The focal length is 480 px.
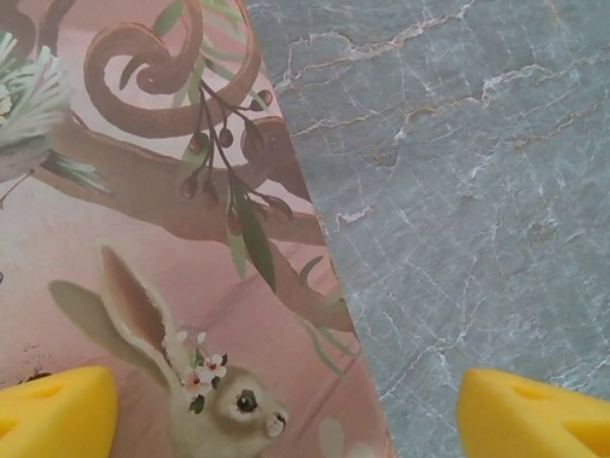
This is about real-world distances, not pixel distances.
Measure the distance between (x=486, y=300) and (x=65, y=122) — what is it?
181 mm

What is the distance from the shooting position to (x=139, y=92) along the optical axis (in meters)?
0.100

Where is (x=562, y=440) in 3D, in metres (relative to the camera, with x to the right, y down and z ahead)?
(0.035, 0.029, 0.067)

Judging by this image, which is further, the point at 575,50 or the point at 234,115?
the point at 575,50

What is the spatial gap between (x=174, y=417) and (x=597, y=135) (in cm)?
23.4

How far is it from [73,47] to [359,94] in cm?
13.3

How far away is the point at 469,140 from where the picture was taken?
218 mm

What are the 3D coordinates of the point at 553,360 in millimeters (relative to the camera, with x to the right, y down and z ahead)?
(110, 58, 216)

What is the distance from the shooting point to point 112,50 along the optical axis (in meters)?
0.099

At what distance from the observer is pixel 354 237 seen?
199 millimetres

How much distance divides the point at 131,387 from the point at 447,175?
0.537 ft

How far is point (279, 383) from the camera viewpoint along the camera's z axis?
0.101 metres

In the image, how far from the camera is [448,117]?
0.710ft

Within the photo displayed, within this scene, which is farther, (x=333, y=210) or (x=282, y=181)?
(x=333, y=210)

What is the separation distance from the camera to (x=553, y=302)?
0.219m

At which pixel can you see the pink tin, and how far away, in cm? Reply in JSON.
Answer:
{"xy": [81, 225], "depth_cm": 9.4}

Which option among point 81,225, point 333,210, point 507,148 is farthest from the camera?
point 507,148

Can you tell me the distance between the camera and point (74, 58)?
0.319 ft
